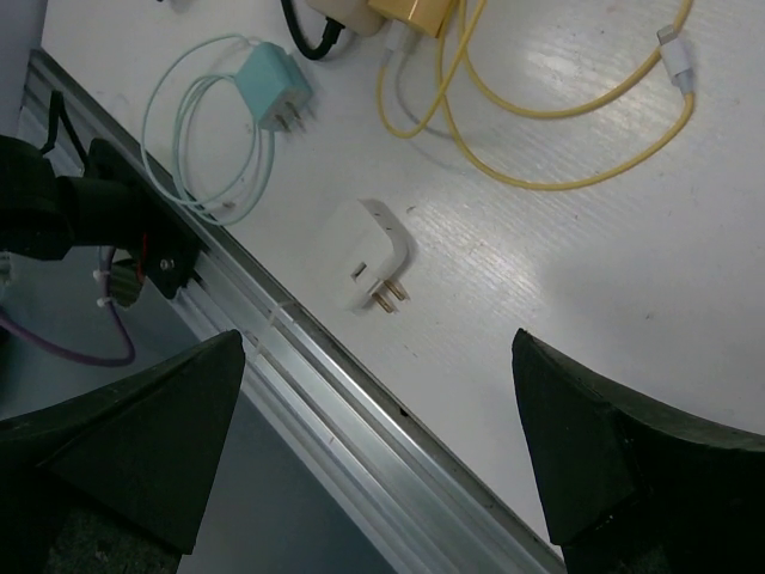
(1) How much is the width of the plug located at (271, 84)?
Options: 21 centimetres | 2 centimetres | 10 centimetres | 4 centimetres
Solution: 4 centimetres
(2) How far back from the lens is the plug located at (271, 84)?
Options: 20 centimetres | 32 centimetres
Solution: 32 centimetres
